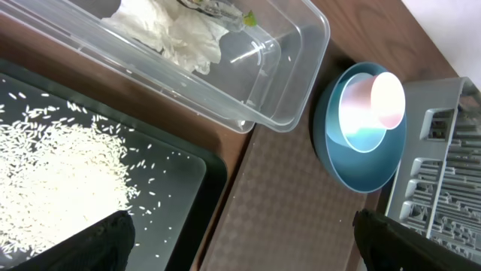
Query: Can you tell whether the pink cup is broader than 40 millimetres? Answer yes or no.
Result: yes
